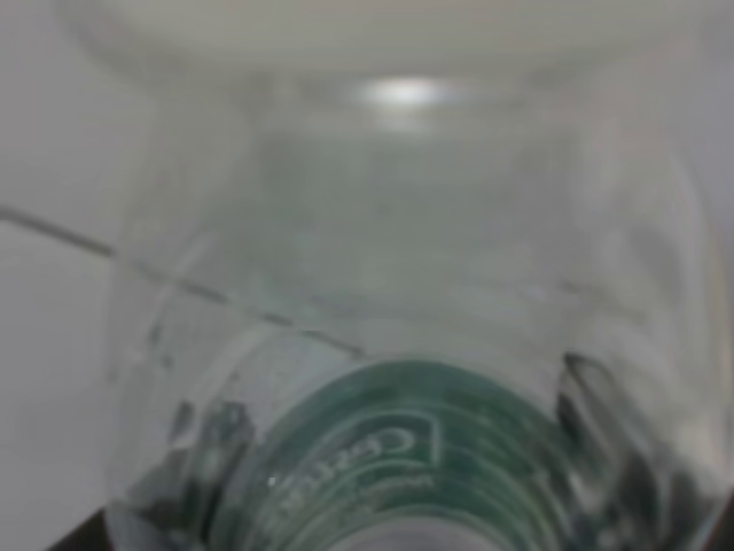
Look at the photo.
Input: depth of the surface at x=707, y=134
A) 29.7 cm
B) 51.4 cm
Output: A) 29.7 cm
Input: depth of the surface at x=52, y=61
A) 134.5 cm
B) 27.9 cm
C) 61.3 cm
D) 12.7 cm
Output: B) 27.9 cm
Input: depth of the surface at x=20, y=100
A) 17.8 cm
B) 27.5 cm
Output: B) 27.5 cm
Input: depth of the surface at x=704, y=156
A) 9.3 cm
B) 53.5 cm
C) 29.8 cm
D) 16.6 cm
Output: C) 29.8 cm
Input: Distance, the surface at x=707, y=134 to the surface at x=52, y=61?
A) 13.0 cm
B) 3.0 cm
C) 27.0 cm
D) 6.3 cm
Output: C) 27.0 cm
